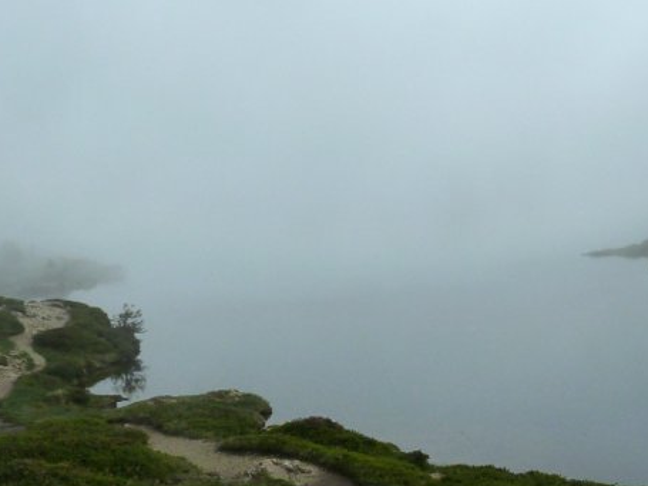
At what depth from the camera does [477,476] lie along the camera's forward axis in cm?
3346

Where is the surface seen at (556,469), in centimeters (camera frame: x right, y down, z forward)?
(1561, 1510, 4577)

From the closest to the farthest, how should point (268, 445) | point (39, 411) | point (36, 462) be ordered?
point (36, 462) < point (268, 445) < point (39, 411)

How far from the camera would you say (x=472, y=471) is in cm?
3629

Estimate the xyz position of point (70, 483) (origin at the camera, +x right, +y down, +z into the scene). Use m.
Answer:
(-9.12, 8.90, 28.36)

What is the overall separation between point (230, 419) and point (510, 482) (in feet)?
85.7

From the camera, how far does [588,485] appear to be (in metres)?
33.0

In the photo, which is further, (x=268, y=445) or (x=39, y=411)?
(x=39, y=411)

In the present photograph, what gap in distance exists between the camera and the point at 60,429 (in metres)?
42.0

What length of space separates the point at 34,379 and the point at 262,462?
44430 mm

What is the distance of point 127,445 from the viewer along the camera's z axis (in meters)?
37.2

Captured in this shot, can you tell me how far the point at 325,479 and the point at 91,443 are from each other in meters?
11.4

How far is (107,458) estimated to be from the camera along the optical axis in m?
34.0

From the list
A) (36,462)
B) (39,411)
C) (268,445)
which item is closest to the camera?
(36,462)

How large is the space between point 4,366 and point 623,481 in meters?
61.6

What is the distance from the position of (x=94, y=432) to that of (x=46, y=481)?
13560mm

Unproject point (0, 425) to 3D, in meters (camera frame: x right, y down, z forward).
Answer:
(-22.12, 12.71, 54.18)

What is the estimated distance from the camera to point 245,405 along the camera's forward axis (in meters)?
62.9

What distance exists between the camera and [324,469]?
36.2 m

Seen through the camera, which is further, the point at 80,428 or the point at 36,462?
the point at 80,428

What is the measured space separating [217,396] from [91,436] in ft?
85.6

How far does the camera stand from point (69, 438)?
3689 cm
